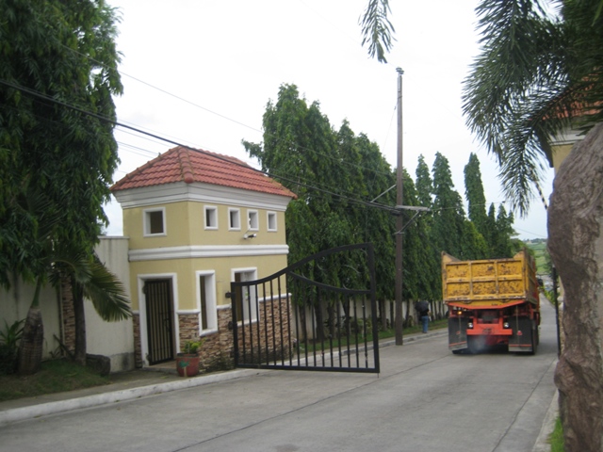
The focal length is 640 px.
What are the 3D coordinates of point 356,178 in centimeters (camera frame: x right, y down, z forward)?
(248, -214, 2858)

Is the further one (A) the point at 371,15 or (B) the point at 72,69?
(B) the point at 72,69

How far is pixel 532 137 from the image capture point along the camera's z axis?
8859mm

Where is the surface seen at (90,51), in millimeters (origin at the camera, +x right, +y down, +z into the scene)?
(-4407, -3658, 13305)

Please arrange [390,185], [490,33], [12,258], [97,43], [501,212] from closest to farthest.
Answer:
1. [490,33]
2. [12,258]
3. [97,43]
4. [390,185]
5. [501,212]

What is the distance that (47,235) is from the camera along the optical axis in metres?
12.4

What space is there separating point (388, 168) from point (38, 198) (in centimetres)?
2251

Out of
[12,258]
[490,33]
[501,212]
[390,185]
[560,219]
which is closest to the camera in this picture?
[560,219]

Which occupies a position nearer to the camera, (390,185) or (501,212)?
(390,185)

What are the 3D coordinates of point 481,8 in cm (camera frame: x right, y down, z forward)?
(220, -265, 775)

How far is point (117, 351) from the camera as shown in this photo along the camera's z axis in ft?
53.4

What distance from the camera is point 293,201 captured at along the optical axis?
24.5 metres

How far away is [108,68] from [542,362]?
1395 centimetres

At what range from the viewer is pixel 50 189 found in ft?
40.9

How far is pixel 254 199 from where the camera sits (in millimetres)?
18984

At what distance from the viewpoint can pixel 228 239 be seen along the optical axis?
17.8 m

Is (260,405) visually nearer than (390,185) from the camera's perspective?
Yes

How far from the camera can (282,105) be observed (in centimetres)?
2561

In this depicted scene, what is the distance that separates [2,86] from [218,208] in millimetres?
7043

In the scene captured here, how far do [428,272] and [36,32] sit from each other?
28625 mm

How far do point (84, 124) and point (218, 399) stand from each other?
19.8 ft

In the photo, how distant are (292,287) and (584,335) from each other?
760 inches

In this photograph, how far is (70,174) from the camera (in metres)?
12.6
